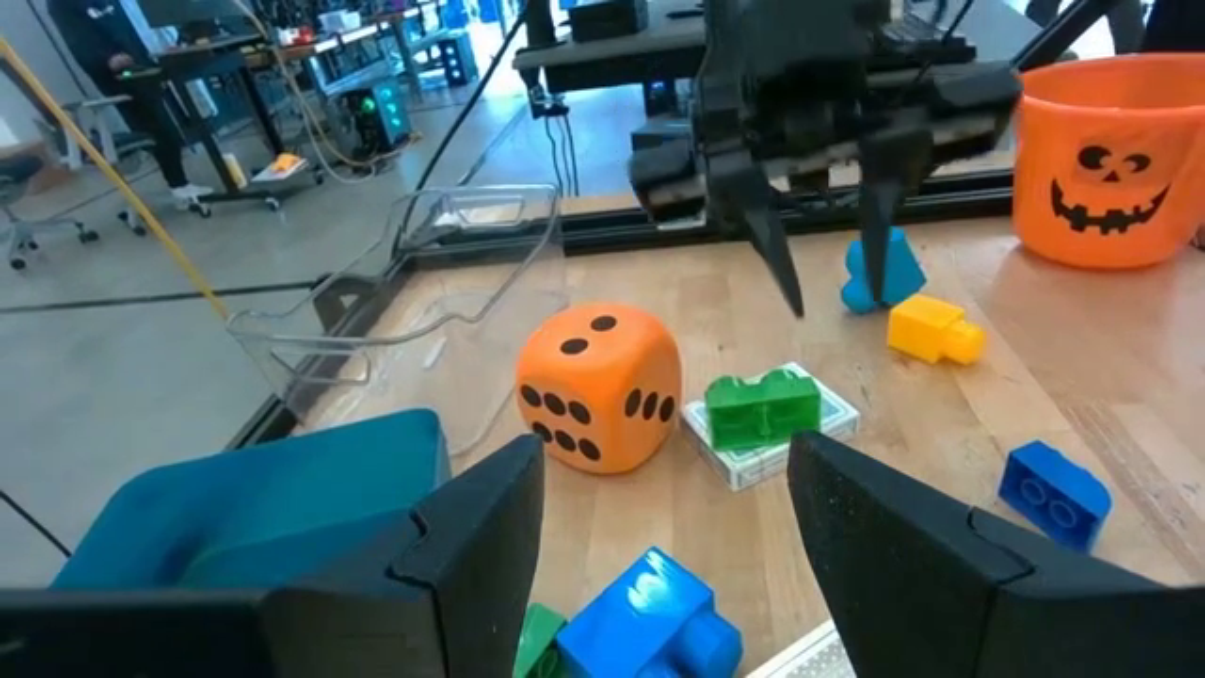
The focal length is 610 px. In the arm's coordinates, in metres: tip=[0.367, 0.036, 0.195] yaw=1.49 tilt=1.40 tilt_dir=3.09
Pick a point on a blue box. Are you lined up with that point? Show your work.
Blue box: at (1051, 490)
Going straight down, the gripper lands: below the image
Error right in the image ≈ 0.181 m
Error up in the image ≈ 0.133 m
Image right, in the arm's axes = (cos(yaw), sin(yaw)) = (cos(1.49), sin(1.49)) = (0.081, 0.997)
Image up, in the arm's axes = (-sin(yaw), cos(yaw)) = (-0.997, 0.081)
Move = error right · image right + error up · image up = 0.181 · (0.081, 0.997) + 0.133 · (-0.997, 0.081) = (-0.118, 0.191) m
Goal = tip + move = (0.367, 0.036) + (-0.118, 0.191) = (0.249, 0.227) m
Distance to move = √((-0.118)² + 0.191²) = 0.225 m
Lined up (within 0.02 m)? 0.225 ≥ 0.02, so no
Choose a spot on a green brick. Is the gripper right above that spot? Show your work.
Green brick: at (767, 407)
Going straight down, the gripper lands: below the image
Error right in the image ≈ 0.059 m
Error up in the image ≈ 0.198 m
Image right, in the arm's axes = (cos(yaw), sin(yaw)) = (cos(1.49), sin(1.49)) = (0.081, 0.997)
Image up, in the arm's axes = (-sin(yaw), cos(yaw)) = (-0.997, 0.081)
Move = error right · image right + error up · image up = 0.059 · (0.081, 0.997) + 0.198 · (-0.997, 0.081) = (-0.193, 0.075) m
Goal = tip + move = (0.367, 0.036) + (-0.193, 0.075) = (0.174, 0.111) m
Distance to move = √((-0.193)² + 0.075²) = 0.207 m
Lined up (within 0.02 m)? 0.207 ≥ 0.02, so no
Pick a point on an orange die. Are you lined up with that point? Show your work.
Orange die: at (599, 366)
Going straight down, the gripper lands: below the image
Error right in the image ≈ -0.032 m
Error up in the image ≈ 0.208 m
Image right, in the arm's axes = (cos(yaw), sin(yaw)) = (cos(1.49), sin(1.49)) = (0.081, 0.997)
Image up, in the arm's axes = (-sin(yaw), cos(yaw)) = (-0.997, 0.081)
Move = error right · image right + error up · image up = -0.032 · (0.081, 0.997) + 0.208 · (-0.997, 0.081) = (-0.210, -0.015) m
Goal = tip + move = (0.367, 0.036) + (-0.210, -0.015) = (0.157, 0.021) m
Distance to move = √((-0.210)² + (-0.015)²) = 0.211 m
Lined up (within 0.02 m)? 0.211 ≥ 0.02, so no
